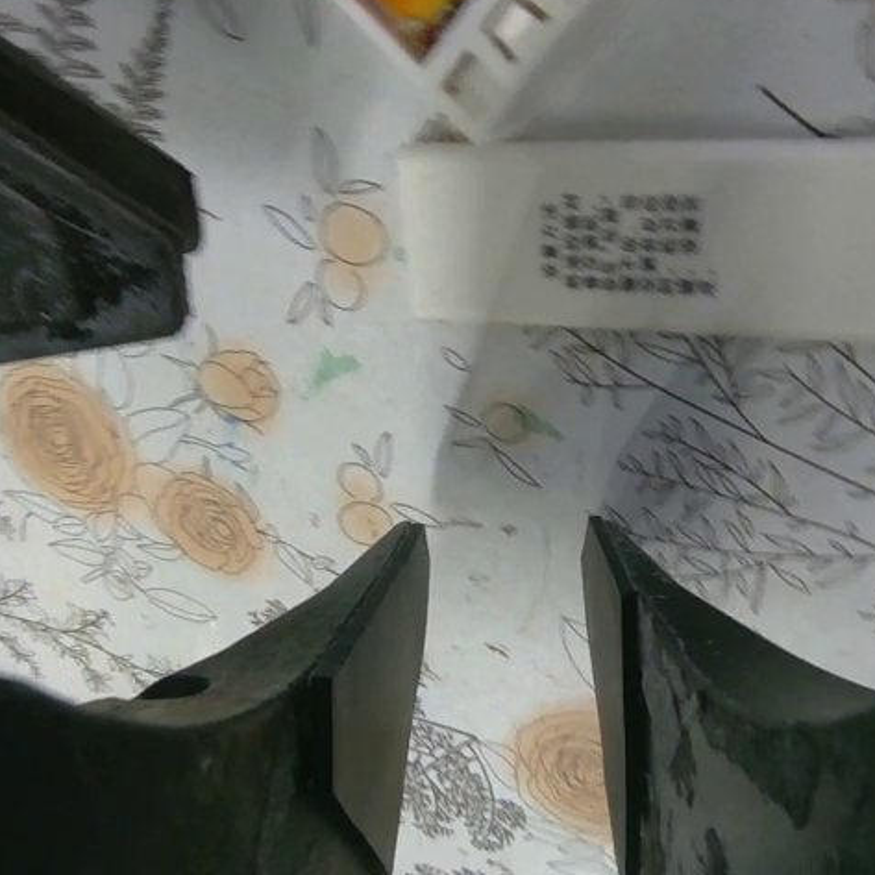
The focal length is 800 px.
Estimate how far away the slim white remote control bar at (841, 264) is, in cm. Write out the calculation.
Real span ≈ 2.9 cm
Endpoints: (841, 141), (841, 337)
Apparent span = 337 - 141 = 196 px
Depth = focal length · real span / apparent span = 800 · 2.9 / 196 = 11.8 cm
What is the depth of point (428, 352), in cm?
14.7
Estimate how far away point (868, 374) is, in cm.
12.4
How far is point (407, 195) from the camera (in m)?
0.135
